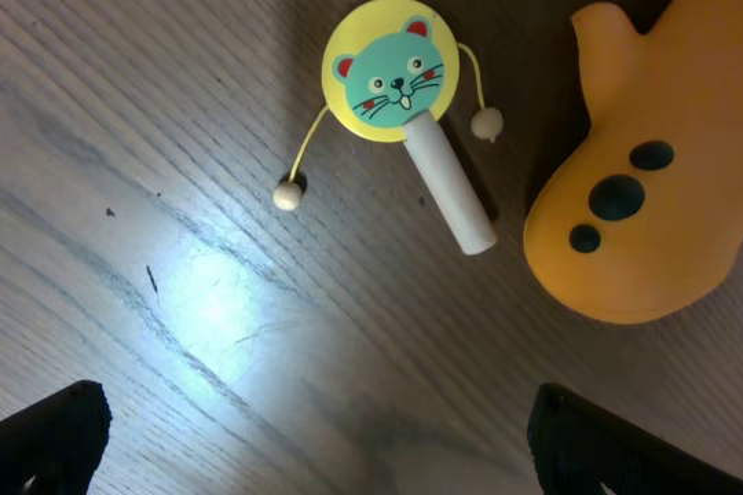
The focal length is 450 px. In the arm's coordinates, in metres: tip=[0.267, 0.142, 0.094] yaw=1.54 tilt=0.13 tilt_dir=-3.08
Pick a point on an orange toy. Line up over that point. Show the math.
Orange toy: at (636, 226)
Spot straight below the gripper: (312, 245)
Error right in the image ≈ 0.094 m
Error up in the image ≈ 0.029 m
Image right, in the arm's axes = (cos(yaw), sin(yaw)) = (cos(1.54), sin(1.54)) = (0.031, 1.000)
Image up, in the arm's axes = (-sin(yaw), cos(yaw)) = (-1.000, 0.031)
Move = error right × image right + error up × image up = 0.094 × (0.031, 1.000) + 0.029 × (-1.000, 0.031) = (-0.026, 0.095) m
Target = tip + move = (0.267, 0.142) + (-0.026, 0.095) = (0.241, 0.237) m
Distance to move = √((-0.026)² + 0.095²) = 0.098 m
Lined up before the move (within 0.02 m)? 0.098 ≥ 0.02, so no
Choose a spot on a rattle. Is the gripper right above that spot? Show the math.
Rattle: at (392, 68)
Spot straight below the gripper: (312, 245)
Error right in the image ≈ 0.029 m
Error up in the image ≈ 0.073 m
Image right, in the arm's axes = (cos(yaw), sin(yaw)) = (cos(1.54), sin(1.54)) = (0.031, 1.000)
Image up, in the arm's axes = (-sin(yaw), cos(yaw)) = (-1.000, 0.031)
Move = error right × image right + error up × image up = 0.029 × (0.031, 1.000) + 0.073 × (-1.000, 0.031) = (-0.072, 0.031) m
Target = tip + move = (0.267, 0.142) + (-0.072, 0.031) = (0.195, 0.173) m
Distance to move = √((-0.072)² + 0.031²) = 0.078 m
Lined up (within 0.02 m)? 0.078 ≥ 0.02, so no
